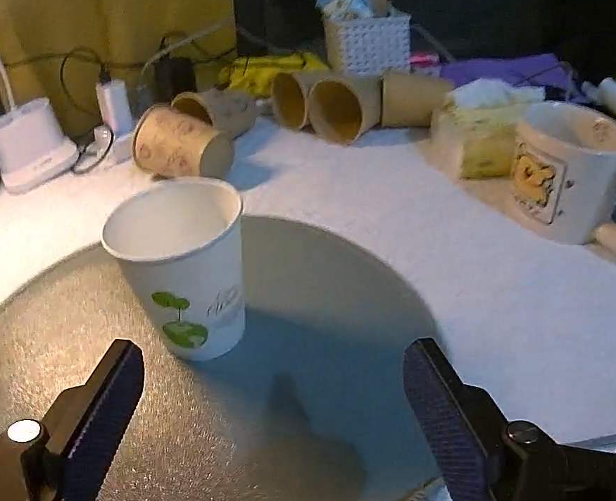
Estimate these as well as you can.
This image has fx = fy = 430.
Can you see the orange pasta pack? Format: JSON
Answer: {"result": false}
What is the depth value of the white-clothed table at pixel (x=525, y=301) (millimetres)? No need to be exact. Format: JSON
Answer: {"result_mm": 256}
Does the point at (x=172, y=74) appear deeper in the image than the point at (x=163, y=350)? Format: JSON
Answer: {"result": true}
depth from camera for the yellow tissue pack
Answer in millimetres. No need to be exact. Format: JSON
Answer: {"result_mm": 353}
